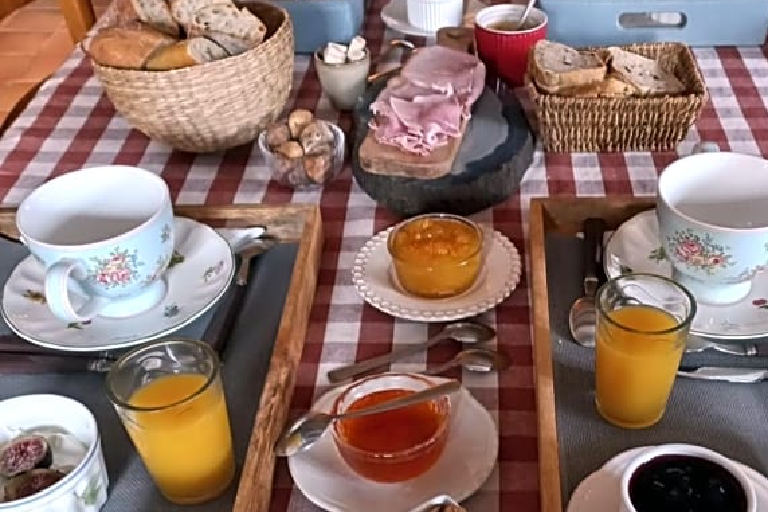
Measure the wicker bread basket at (211,93) to the blue painted tray at (650,8), straight line. Report lengths in cm. Answer in JSON.
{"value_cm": 51.1}
Measure the point at (528,19) to the point at (305,187), straight line. Report lengths in cm. Answer in JSON.
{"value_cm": 32.9}
Measure the point at (760,461) to the point at (239,230), straight line. Report lengths in cm. Answer in JSON.
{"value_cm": 48.4}
Which one is closer to the lens, the wicker bread basket at (211,93) or the blue painted tray at (650,8), in this image? Answer in JSON.
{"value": "wicker bread basket"}
Is the camera more than 80 cm away from the point at (239,230)? Answer in JSON.
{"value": true}
